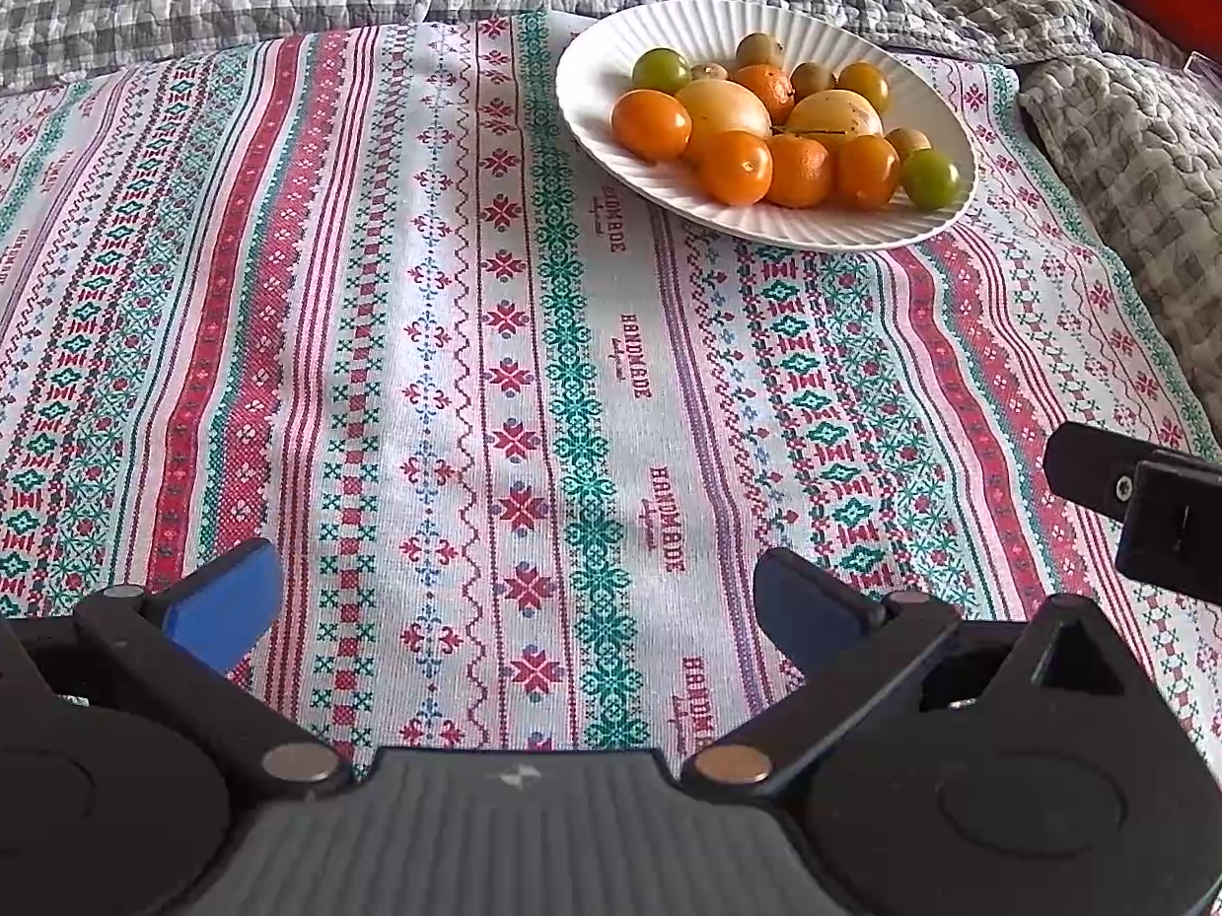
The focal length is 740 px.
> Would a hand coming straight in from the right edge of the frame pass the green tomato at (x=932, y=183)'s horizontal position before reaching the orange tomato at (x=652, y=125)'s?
yes
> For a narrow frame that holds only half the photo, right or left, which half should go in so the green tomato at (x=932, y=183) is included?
right
